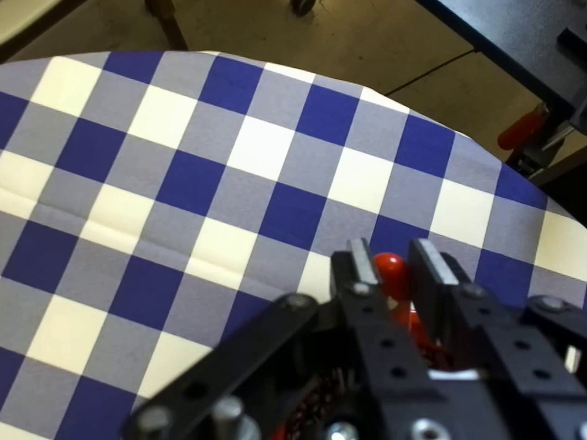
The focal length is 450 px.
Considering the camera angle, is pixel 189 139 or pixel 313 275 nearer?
pixel 313 275

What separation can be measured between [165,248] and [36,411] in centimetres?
13.5

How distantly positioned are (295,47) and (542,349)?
119.4 centimetres

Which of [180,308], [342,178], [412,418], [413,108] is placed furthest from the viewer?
[413,108]

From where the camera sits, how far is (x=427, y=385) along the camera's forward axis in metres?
0.085

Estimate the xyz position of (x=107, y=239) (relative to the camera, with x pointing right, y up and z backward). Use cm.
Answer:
(-13.6, -1.5, -33.1)

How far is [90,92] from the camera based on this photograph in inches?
14.13

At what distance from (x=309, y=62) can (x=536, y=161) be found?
91.4cm

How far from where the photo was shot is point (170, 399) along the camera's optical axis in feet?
0.291

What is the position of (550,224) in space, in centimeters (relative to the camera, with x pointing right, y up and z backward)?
(19.7, -0.4, -33.8)

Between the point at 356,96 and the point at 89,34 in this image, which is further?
the point at 89,34

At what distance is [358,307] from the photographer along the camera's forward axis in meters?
0.121

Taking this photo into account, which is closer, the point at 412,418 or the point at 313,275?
the point at 412,418

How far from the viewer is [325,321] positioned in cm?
12.1

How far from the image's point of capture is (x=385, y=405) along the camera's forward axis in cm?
7.7

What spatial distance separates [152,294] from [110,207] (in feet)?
0.240

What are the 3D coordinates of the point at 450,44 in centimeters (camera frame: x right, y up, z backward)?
(42.9, 48.1, -121.6)

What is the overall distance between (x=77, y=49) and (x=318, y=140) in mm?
1101

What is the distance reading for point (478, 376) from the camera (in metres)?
0.096

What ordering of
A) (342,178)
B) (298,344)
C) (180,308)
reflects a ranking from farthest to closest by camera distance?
(342,178) > (180,308) > (298,344)

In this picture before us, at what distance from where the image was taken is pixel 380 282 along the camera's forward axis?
13.5cm

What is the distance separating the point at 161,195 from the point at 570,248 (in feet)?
1.022

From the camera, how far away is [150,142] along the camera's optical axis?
0.349m
